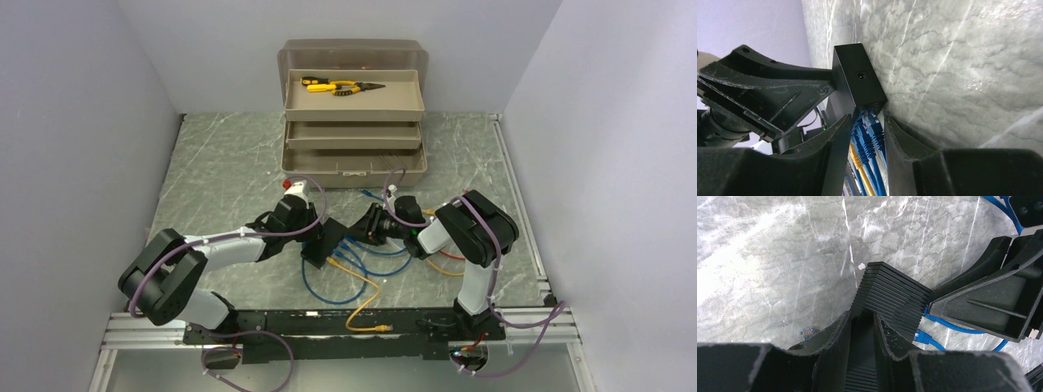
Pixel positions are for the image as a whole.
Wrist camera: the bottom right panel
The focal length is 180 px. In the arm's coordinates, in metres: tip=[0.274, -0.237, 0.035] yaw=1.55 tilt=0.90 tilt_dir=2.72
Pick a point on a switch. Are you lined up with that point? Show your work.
Switch: pixel (893, 294)
Going straight down, the gripper lands at: (862, 315)
Offset right in the picture ≈ 0.028 m
Offset up in the picture ≈ 0.019 m
Picture right, in the arm's axes = (cos(yaw), sin(yaw)) = (cos(1.55), sin(1.55)) = (0.021, 1.000)
Picture up, in the arm's axes = (-sin(yaw), cos(yaw)) = (-1.000, 0.021)
Move = offset right × picture right + offset up × picture up = 0.028 × (0.021, 1.000) + 0.019 × (-1.000, 0.021) = (-0.018, 0.028) m
New position = tip + move = (0.274, -0.237) + (-0.018, 0.028) = (0.256, -0.209) m
Length of the move = √((-0.018)² + 0.028²) = 0.033 m
Lined up (within 0.02 m)? 0.033 ≥ 0.02, so no
